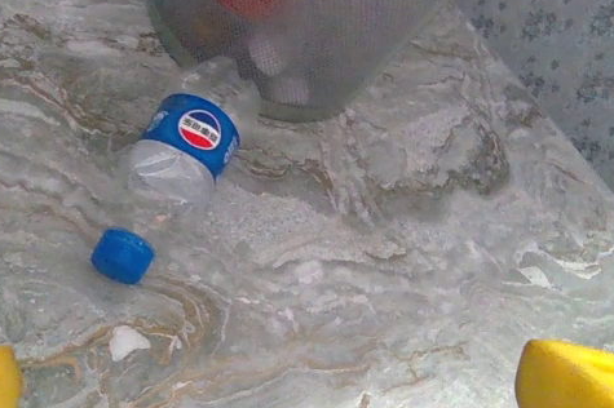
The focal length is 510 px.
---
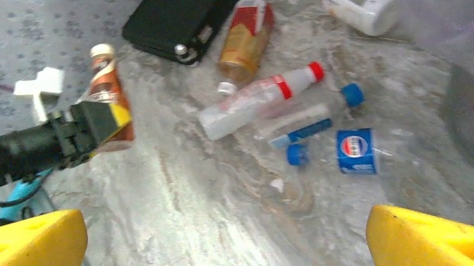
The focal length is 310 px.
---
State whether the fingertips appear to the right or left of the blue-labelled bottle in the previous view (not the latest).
right

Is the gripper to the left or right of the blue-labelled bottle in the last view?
left

